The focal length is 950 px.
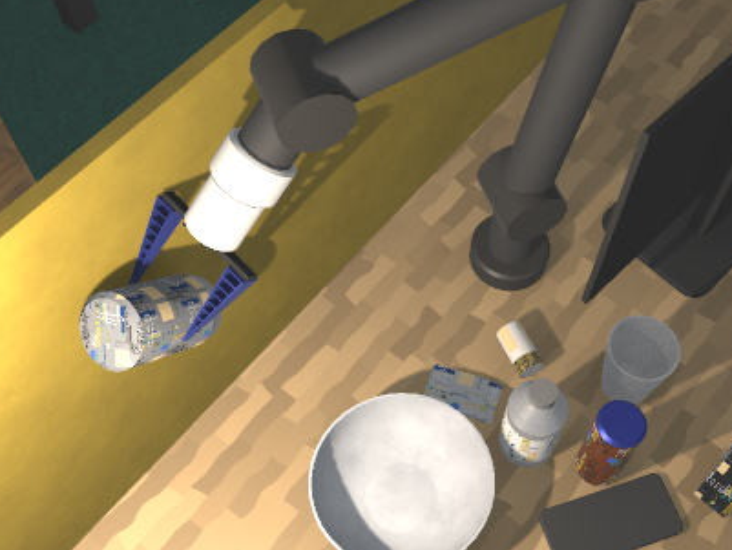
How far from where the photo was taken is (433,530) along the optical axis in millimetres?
1027

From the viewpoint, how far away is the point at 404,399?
3.443 feet

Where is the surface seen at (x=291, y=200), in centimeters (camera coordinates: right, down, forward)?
(-9.4, -9.5, 121.6)

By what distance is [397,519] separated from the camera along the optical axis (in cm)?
103.7

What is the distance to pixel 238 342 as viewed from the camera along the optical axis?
1330 mm

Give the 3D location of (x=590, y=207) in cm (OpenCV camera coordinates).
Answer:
(29.9, -9.0, 124.4)

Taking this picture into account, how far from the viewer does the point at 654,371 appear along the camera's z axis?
1.089 metres

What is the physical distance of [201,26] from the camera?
2552 mm

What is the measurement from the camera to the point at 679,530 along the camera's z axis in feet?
3.331

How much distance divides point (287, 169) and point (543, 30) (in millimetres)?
849

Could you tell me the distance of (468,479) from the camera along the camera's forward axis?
1.039 m

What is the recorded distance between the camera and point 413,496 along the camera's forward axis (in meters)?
1.050

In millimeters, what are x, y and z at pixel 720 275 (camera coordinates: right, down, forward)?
(452, 0, 1175)
